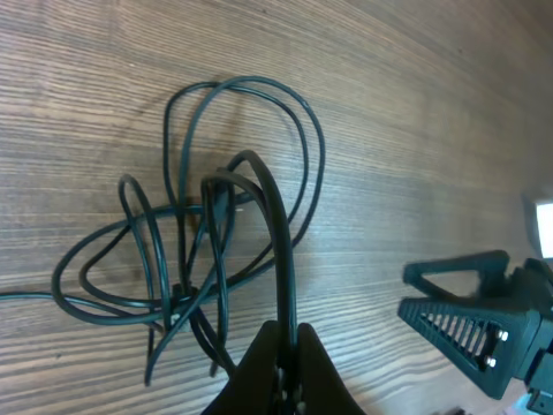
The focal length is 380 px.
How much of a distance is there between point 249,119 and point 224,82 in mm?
34

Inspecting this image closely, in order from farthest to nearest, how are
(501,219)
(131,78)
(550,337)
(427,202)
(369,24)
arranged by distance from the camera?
(501,219)
(427,202)
(369,24)
(131,78)
(550,337)

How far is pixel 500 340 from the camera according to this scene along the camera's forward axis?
221mm

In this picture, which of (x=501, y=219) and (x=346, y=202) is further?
(x=501, y=219)

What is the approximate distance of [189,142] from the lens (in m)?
0.27

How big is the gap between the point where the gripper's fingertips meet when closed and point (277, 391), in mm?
21

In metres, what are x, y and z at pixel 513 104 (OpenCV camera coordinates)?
(0.370, -0.161, 0.564)

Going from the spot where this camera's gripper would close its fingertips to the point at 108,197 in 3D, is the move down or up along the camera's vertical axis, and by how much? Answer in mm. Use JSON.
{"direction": "up", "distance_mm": 40}

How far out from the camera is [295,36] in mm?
313

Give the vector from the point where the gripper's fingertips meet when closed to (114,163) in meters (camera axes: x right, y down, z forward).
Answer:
(-0.106, -0.062, 0.147)

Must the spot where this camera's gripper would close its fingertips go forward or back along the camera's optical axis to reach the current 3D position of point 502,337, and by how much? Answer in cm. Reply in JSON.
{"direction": "forward", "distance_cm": 12.5}

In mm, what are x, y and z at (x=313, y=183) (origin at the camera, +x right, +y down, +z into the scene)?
(35, -22, 341)

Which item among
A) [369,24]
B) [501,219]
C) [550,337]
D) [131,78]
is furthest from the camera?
[501,219]

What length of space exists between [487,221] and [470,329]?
37.1 cm

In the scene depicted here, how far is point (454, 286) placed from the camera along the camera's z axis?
522 millimetres

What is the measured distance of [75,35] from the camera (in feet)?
0.73

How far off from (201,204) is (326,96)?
0.509 ft

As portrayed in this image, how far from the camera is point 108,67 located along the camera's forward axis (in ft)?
0.77

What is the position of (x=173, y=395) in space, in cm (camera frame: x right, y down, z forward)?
(-7.7, 14.1, 28.2)

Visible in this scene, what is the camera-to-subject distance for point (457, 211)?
496mm

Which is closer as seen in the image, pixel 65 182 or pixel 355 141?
pixel 65 182

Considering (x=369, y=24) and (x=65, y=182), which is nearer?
(x=65, y=182)

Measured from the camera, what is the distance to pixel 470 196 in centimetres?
51.3

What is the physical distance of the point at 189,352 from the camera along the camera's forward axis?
285 mm

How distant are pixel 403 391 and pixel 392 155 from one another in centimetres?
30.0

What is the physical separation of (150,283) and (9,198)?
0.10 metres

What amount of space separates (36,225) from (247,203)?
14.2 centimetres
